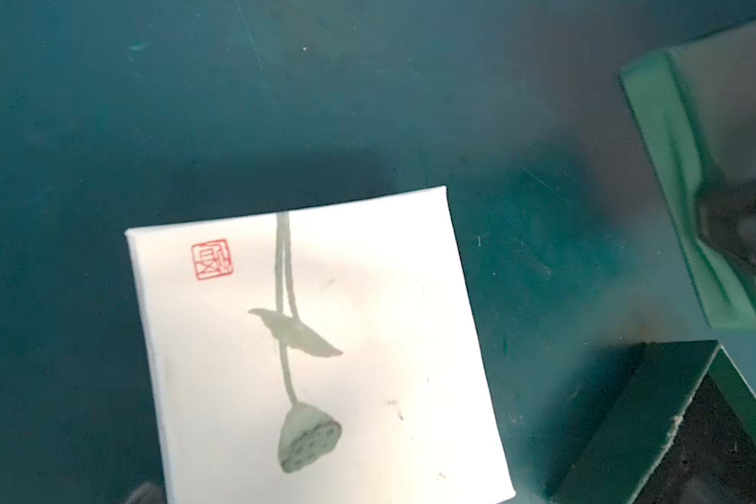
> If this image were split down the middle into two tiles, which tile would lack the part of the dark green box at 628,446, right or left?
left
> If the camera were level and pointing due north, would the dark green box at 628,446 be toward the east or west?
east
